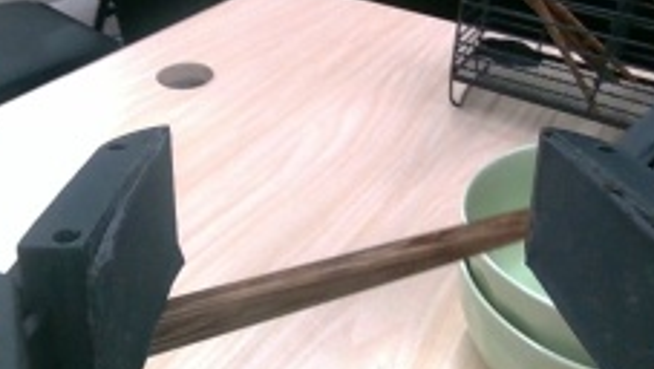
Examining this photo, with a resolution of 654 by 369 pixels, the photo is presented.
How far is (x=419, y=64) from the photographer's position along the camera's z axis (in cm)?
56.9

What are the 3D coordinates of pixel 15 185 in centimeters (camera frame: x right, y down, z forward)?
(-20.8, 0.1, 40.6)

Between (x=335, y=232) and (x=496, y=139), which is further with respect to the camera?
(x=496, y=139)

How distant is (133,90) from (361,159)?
0.205m

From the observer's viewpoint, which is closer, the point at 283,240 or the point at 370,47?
the point at 283,240

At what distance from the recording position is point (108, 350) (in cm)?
7.2

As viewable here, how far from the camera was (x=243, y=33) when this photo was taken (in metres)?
0.612

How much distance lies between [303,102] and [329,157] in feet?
0.259

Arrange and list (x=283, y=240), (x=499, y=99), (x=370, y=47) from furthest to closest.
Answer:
(x=370, y=47)
(x=499, y=99)
(x=283, y=240)

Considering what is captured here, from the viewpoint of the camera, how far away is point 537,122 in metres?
0.499

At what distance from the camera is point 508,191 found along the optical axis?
1.025 ft

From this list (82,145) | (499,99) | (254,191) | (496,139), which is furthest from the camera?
(499,99)

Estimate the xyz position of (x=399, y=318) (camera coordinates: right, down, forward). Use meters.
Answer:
(0.037, 0.069, 0.336)

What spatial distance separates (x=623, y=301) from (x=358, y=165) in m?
0.363

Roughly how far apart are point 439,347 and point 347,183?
13.8 cm

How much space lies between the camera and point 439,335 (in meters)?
0.328

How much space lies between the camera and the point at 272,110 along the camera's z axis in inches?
19.47

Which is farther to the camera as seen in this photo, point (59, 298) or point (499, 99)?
point (499, 99)

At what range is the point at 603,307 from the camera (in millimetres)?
84

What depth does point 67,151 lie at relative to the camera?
1.444 ft

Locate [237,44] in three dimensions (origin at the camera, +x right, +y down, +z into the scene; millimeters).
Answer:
(-86, -134, 587)

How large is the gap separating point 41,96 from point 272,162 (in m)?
0.214
